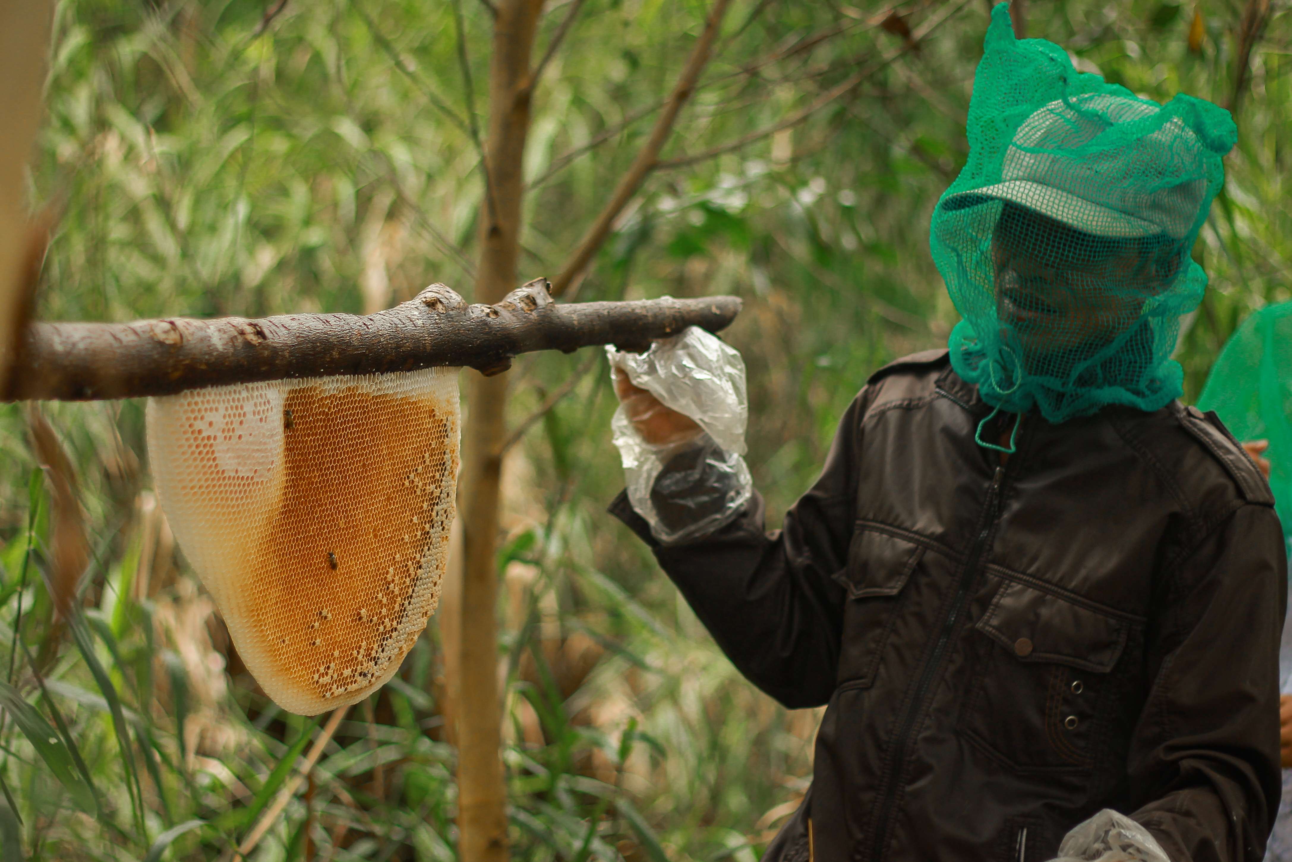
Estimate the distance from the camera to the point at 1099,442. Report lengths in cm.
112.6
I want to know how far the point at 497,345 is from the camera. Report lengths in cm.
95.7
Need depth of the crumpled plastic wrap @ 694,453 from the camera. Report lengths in cm.
126.9
If I drew a straight line from the crumpled plastic wrap @ 694,453 to the point at 1078,186, how long would it be? Report lengths in cm.
46.4
Estimate depth: the jacket sleeve @ 775,578. Report lengths in cm.
124.8
What's the depth of the point at 1078,186 in this frame? Report lengths in cm.
105.3
Find the real distance, not the image one, between the point at 1031,587 and the jacket sleeve @ 775,578. Report lengths in cm.
26.6
